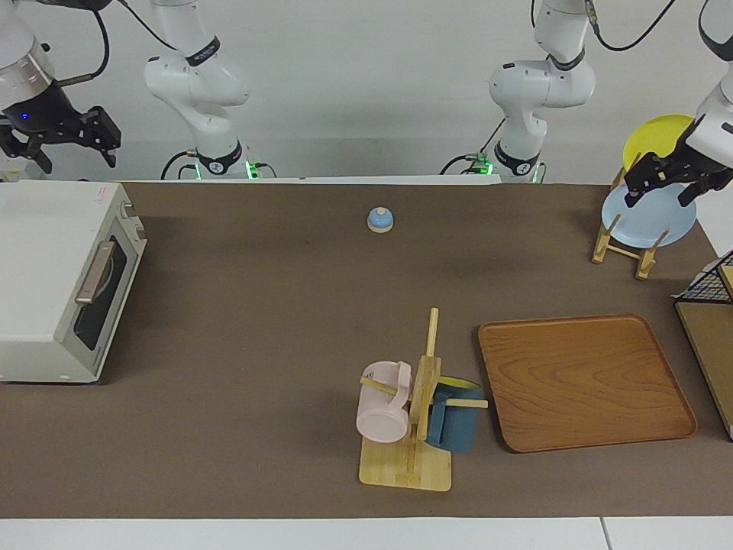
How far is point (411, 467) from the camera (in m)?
0.830
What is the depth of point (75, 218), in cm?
88.7
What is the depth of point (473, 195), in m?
1.227
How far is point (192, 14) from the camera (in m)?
0.973
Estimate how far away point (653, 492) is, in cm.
81.4
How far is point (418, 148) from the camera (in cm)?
194.5
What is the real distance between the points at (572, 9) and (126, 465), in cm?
123.2
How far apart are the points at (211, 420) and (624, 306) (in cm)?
89.6
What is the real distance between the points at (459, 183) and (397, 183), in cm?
16.5
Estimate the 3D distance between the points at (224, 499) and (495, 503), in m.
0.460
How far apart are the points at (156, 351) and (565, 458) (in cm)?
81.2
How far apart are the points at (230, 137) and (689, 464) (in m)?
1.232
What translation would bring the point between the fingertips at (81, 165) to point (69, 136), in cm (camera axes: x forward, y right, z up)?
-7.8, 3.1, 2.1
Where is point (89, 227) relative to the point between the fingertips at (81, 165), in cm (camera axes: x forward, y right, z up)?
16.1, -8.2, -7.8
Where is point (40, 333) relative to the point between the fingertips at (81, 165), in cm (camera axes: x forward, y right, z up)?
3.0, -8.2, -26.0
